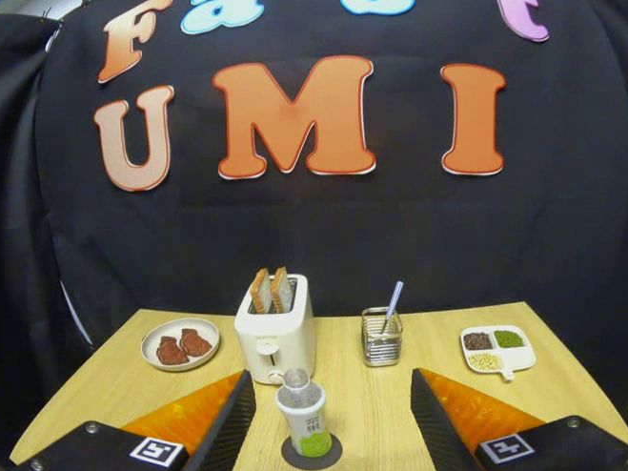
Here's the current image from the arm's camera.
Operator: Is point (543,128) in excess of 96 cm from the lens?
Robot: nope
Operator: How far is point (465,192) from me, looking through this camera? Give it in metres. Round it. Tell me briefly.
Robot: From where the picture was taken, point (465,192) is about 0.61 m away.
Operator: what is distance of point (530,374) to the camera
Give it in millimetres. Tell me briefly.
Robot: Seen from the camera, point (530,374) lies at a depth of 427 mm.
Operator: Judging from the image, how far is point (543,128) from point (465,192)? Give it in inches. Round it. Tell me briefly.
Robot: Straight-line distance, point (543,128) to point (465,192): 11 in.
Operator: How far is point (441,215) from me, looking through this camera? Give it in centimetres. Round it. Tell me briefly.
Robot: Point (441,215) appears at a camera distance of 64 cm.
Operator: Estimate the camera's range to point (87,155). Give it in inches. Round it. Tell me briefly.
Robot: The estimated depth of point (87,155) from the camera is 28 in.
